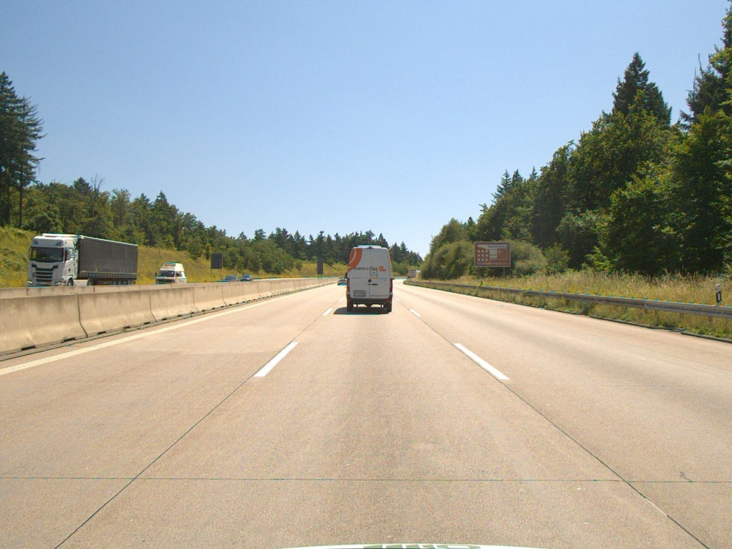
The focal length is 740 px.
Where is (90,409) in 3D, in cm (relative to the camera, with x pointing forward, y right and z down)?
(821, -303, 142)

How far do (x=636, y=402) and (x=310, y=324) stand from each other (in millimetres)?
14651

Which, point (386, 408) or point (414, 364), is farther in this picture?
point (414, 364)

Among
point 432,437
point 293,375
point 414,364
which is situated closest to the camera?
point 432,437

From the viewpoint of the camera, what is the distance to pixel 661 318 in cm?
2330

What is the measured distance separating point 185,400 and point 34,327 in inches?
314

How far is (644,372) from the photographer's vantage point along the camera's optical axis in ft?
38.6

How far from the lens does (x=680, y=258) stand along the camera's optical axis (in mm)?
60504

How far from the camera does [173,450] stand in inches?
252

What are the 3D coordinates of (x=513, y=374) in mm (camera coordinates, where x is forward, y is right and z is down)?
(11316, 2260, 1470)

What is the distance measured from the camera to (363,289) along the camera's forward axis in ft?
96.2

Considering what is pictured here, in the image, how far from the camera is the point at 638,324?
23726mm

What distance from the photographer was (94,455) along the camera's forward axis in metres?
6.18

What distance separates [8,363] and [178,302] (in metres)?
15.0

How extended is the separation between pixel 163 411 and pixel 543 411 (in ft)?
13.8

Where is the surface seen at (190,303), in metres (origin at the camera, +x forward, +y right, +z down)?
(28.83, -6.82, 1.07)

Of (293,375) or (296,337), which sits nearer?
(293,375)

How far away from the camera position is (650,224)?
51.0m

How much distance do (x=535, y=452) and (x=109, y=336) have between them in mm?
13975

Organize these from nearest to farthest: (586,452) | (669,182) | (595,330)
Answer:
(586,452) < (595,330) < (669,182)

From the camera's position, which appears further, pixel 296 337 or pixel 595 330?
pixel 595 330

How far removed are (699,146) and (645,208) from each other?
569 cm

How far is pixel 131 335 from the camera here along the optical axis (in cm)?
1802
